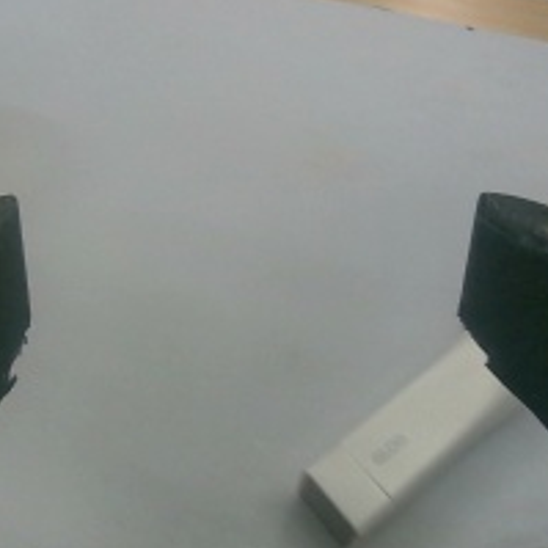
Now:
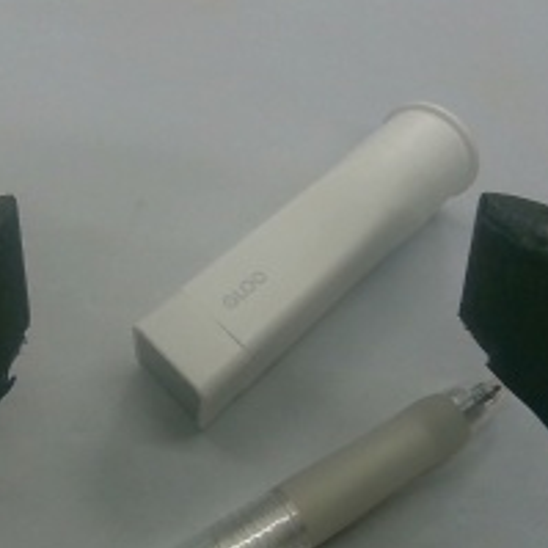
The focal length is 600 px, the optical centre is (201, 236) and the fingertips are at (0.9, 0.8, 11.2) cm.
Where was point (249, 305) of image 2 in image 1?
[393, 462]
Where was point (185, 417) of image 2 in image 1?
[335, 544]
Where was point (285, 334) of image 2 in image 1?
[419, 487]
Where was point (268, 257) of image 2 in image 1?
[407, 423]
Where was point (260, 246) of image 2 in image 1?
[400, 412]
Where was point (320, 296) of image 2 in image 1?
[448, 457]
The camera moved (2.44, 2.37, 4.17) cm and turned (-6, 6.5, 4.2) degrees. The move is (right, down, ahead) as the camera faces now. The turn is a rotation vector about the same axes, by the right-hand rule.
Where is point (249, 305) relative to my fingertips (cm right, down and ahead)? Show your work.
Match in image 1: (393, 462)
Lens distortion: small
With the camera's turn undone = (393, 462) rotated by (6, -6.5, -4.2) degrees = (328, 376)
Parallax in x = 328 - 249 = 79 px
Pixels from centre = 328 - 201 = 127 px
Depth = (focal length * move right - pixels from centre * move ahead) / parallax = (600 * 2.44 - 127 * 4.17) / 79 = (1464 - 529.59) / 79 = 934.41 / 79 = 11.8 cm
Right of the camera = (x - centre x) * depth / focal length = (249 - 201) * 11.8 / 600 = 0.9 cm
Down from the camera = (y - centre y) * depth / focal length = (305 - 236) * 11.8 / 600 = 1.4 cm
Offset = (right, down, depth) - fingertips = (0.9, 1.4, 11.8) - (0.9, 0.8, 11.2) = (0.0, 0.6, 0.6) cm
Between the fingers? yes
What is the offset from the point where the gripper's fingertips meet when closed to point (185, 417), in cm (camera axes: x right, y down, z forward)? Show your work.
Match in image 1: (335, 544)
Lens distortion: small
With the camera's turn undone = (335, 544) rotated by (6, -6.5, -4.2) degrees = (279, 456)
Parallax in x = 279 - 185 = 94 px
Pixels from centre = 279 - 201 = 78 px
Depth = (focal length * move right - pixels from centre * move ahead) / parallax = (600 * 2.44 - 78 * 4.17) / 94 = (1464 - 325.26) / 94 = 1138.74 / 94 = 12.1 cm
Right of the camera = (x - centre x) * depth / focal length = (185 - 201) * 12.1 / 600 = -0.3 cm
Down from the camera = (y - centre y) * depth / focal length = (417 - 236) * 12.1 / 600 = 3.7 cm
Offset = (right, down, depth) - fingertips = (-0.3, 3.7, 12.1) - (0.9, 0.8, 11.2) = (-1.2, 2.9, 0.9) cm
Between the fingers? no
